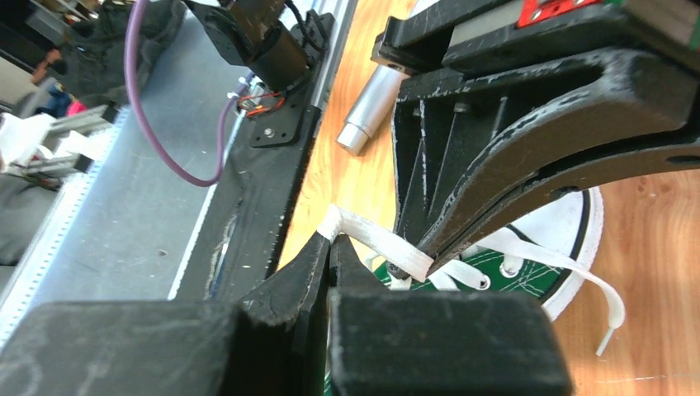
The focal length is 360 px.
- Looking at this photo, would you say the point at (570, 210) is nearer to the camera than the point at (276, 165)?
- yep
- What's the distance from my viewpoint to the point at (29, 54)? Reply in plain English.
- Its depth is about 3256 mm.
- Along the viewing direction, how far away is the point at (607, 87)? Reply in plain English.
- Looks like 67 mm.
- Can you tell how far the point at (565, 73) is from the camera? Reply in plain English.
- Somewhere near 77 mm.
- camera to the point at (409, 202) distance pls
Reply in plain English.
- Maybe 157 mm.
- Estimate how far the point at (409, 202) lies from the point at (29, 54) in the physical scene. Reply in plain English.
- I'd say 4489 mm.
- Compute the depth of the point at (101, 186) in camera coordinates. Reply in plain English.
- The camera is 594 mm from the point at (101, 186).
- How long would a straight line from the point at (101, 186) to the point at (276, 165) be? Reply in plain English.
- roughly 395 mm
